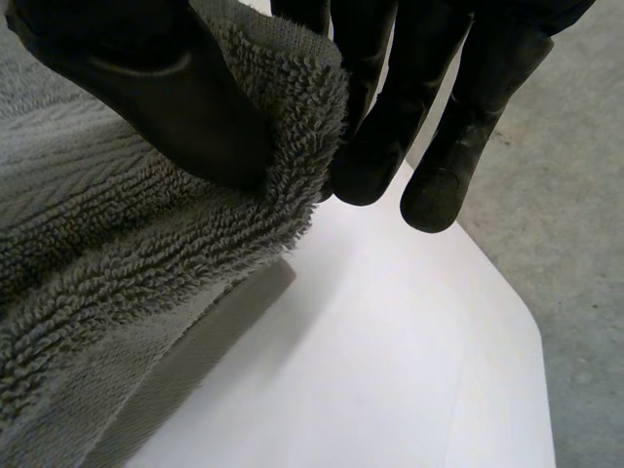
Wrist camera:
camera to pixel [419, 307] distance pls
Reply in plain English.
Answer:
Its depth is about 0.309 m.
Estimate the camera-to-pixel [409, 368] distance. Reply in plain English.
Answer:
0.253 m or so.
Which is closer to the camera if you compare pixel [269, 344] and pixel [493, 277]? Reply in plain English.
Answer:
The closer one is pixel [269, 344].
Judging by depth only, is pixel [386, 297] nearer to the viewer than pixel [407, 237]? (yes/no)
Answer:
Yes.
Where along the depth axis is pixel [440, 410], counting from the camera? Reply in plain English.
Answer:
Around 0.251 m.
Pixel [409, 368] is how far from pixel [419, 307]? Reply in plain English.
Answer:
I'd say 0.067 m.
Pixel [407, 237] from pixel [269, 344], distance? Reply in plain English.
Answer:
Best guess: 0.227 m.
